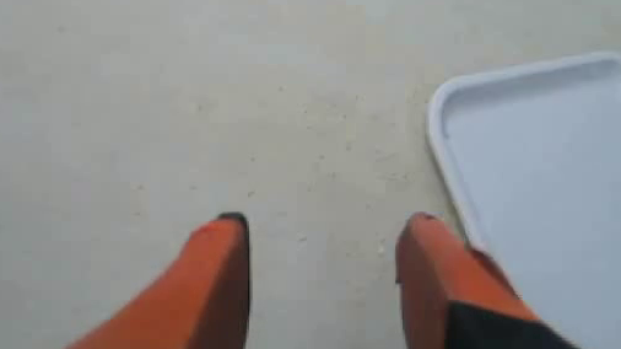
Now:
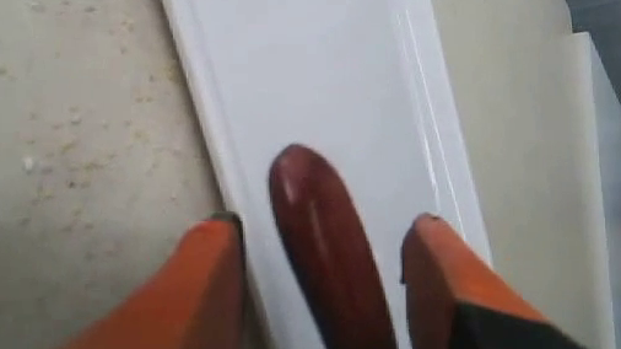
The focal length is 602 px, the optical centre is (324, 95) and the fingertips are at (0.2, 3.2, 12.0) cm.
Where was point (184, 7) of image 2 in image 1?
[449, 171]
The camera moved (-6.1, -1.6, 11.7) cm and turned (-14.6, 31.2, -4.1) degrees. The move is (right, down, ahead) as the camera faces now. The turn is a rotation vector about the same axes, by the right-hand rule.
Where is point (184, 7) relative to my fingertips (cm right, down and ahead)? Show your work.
In image 1: (449, 171)
Lens distortion: small
Without the rotation = (449, 171) rotated by (14.6, -31.2, 4.1) degrees = (109, 9)
Parallax in x = 109 − 184 = -75 px
Pixels from centre = 109 − 324 = -215 px
Depth = (focal length × move right − pixels from centre × move ahead) ÷ parallax = (602 × (-6.1) − (-215) × 11.7) ÷ (-75) = (-3672.2 − (-2515.5)) ÷ (-75) = -1156.7 ÷ (-75) = 15.4 cm
Right of the camera = (x − centre x) × depth ÷ focal length = (184 − 324) × 15.4 ÷ 602 = -3.6 cm
Down from the camera = (y − centre y) × depth ÷ focal length = (7 − 95) × 15.4 ÷ 602 = -2.3 cm
Offset = (right, down, depth) − fingertips = (-3.6, -2.3, 15.4) − (0.2, 3.2, 12.0) = (-3.8, -5.5, 3.4) cm
Between the fingers? no
